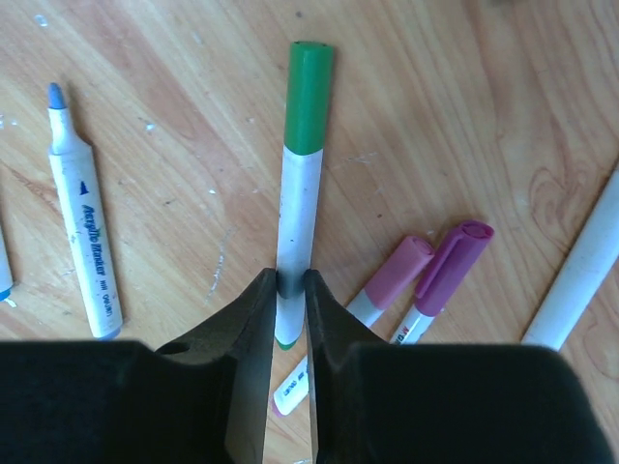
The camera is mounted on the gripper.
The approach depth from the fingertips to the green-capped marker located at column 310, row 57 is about 1.6 centimetres.
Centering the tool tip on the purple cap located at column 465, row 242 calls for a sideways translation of 6.2 centimetres right.
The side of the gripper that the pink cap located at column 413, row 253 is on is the right.
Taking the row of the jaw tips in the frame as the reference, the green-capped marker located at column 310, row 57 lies above it.
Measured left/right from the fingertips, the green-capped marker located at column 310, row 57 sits 0.8 centimetres right.
